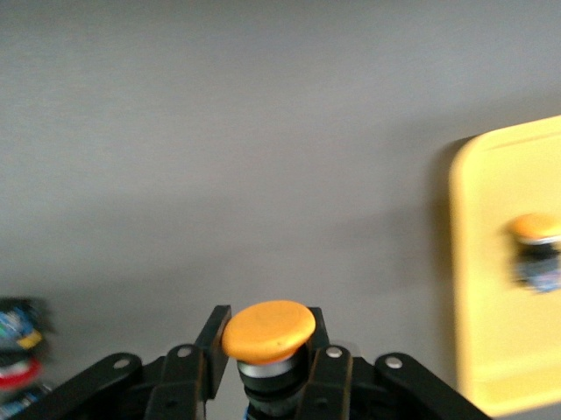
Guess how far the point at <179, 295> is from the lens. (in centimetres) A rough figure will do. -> Approx. 35 centimetres
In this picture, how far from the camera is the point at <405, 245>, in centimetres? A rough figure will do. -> Approx. 35 centimetres
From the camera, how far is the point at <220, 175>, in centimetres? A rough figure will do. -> Approx. 32 centimetres
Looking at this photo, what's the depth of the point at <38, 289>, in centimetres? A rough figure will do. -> Approx. 33 centimetres
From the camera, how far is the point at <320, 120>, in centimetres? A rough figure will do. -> Approx. 31 centimetres
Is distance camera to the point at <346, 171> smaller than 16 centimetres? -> No
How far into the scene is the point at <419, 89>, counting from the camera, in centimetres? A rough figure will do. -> Approx. 31 centimetres
